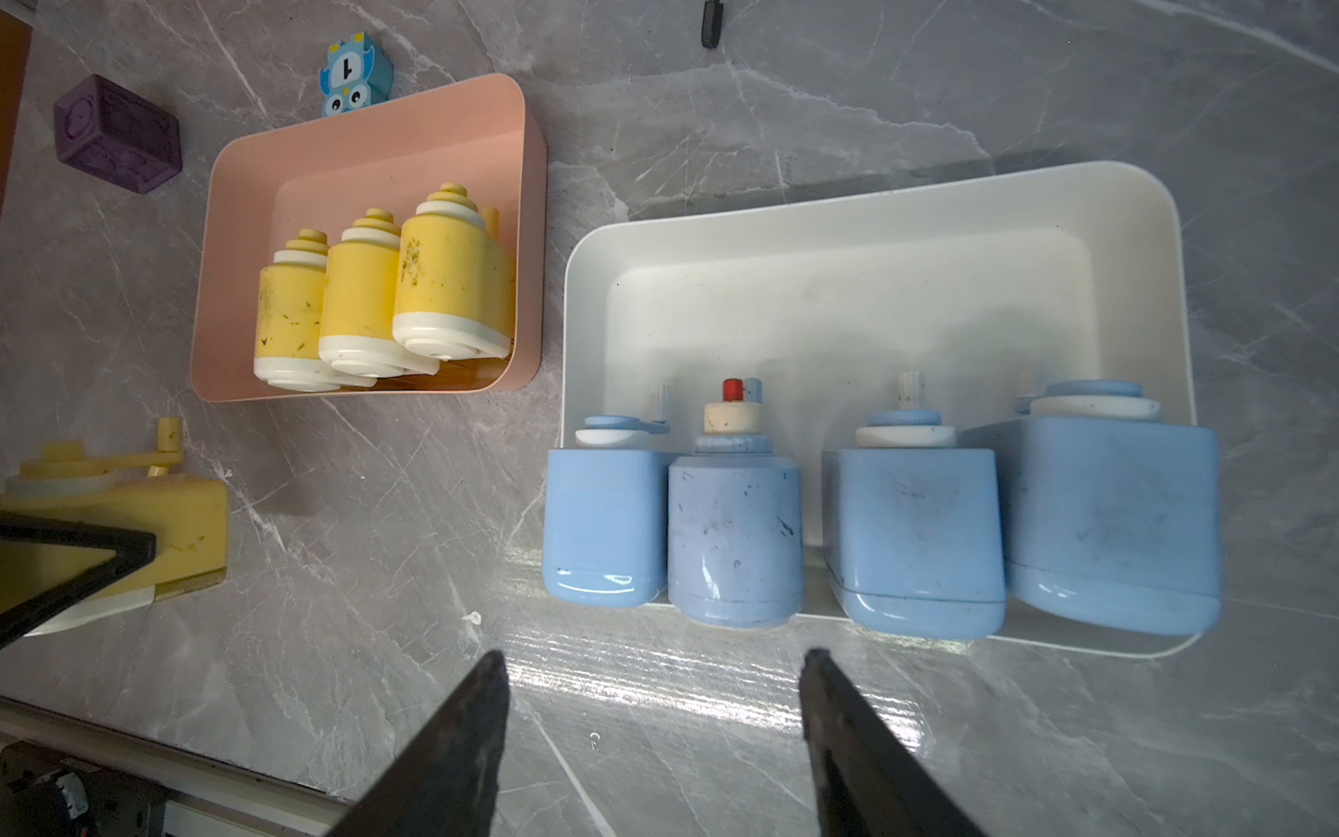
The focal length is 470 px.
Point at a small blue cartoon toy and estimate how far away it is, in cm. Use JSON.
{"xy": [356, 79], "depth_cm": 35.5}
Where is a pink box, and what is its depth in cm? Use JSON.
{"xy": [300, 176], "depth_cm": 38.1}
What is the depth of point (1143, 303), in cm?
20.1
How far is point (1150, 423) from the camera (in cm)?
15.2
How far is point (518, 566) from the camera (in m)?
0.299
